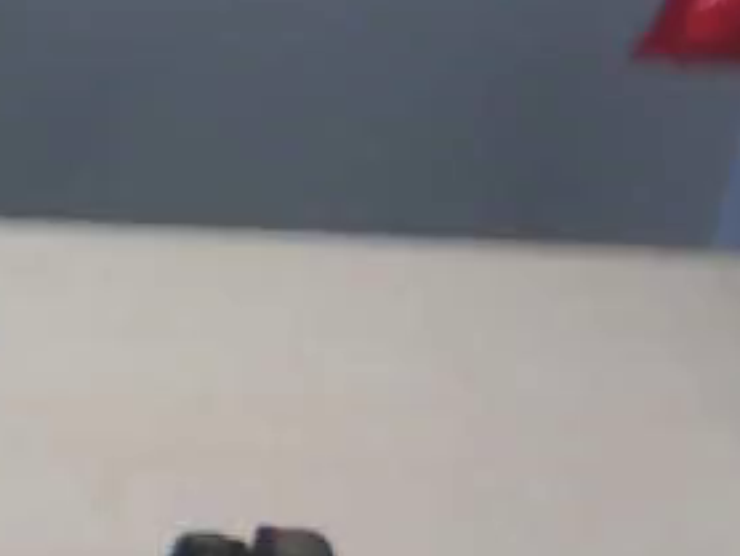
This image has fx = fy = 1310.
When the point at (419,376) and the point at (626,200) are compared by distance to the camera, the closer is the point at (419,376).
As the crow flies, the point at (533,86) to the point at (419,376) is 40.4 cm.
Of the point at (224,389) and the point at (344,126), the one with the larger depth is the point at (344,126).
